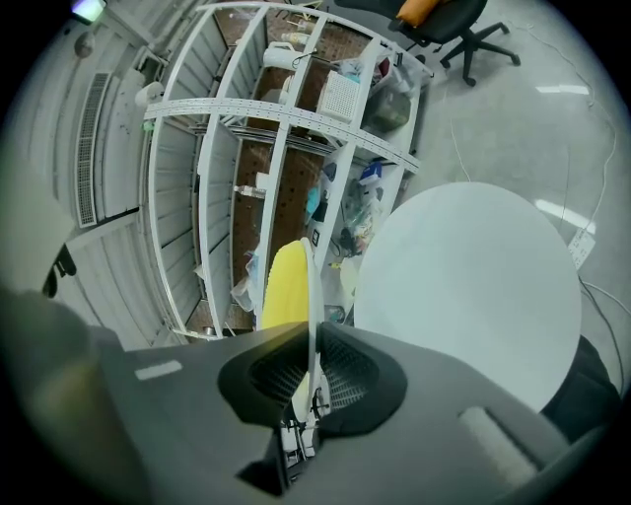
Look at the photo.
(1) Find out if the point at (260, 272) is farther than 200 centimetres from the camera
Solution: no
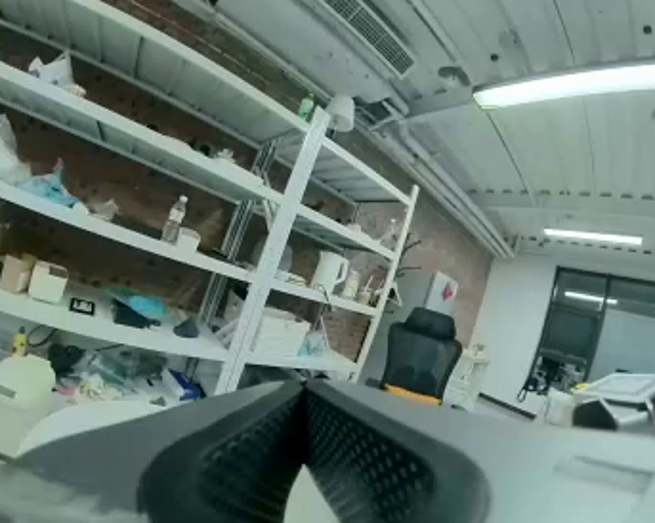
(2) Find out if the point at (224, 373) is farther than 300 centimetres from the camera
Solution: no
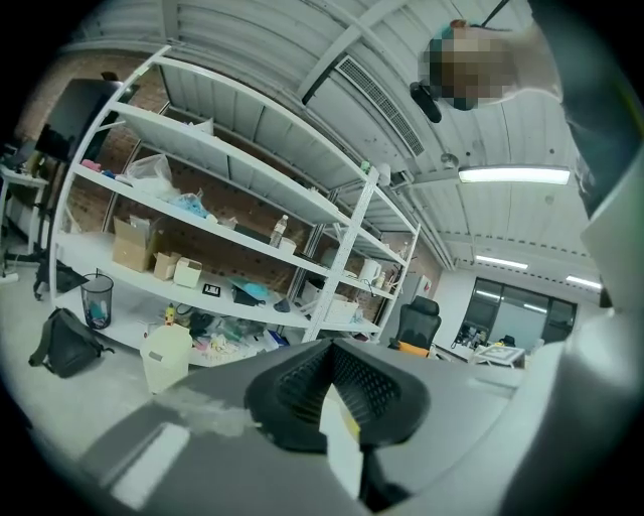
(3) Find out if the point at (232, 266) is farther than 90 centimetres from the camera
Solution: yes
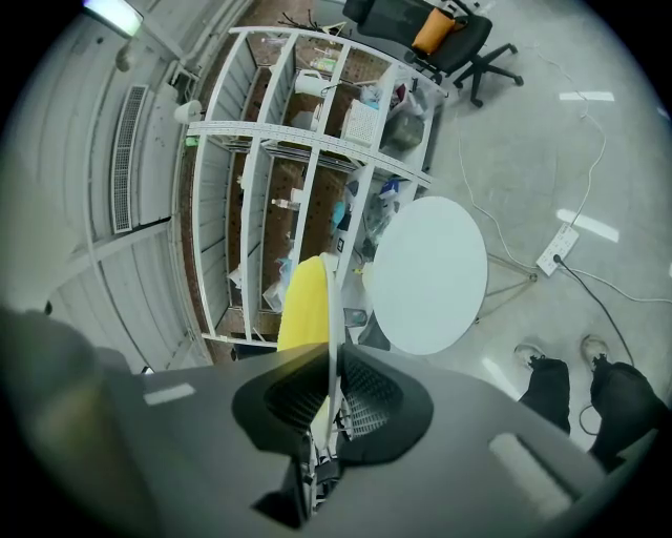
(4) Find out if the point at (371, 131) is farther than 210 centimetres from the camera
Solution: no
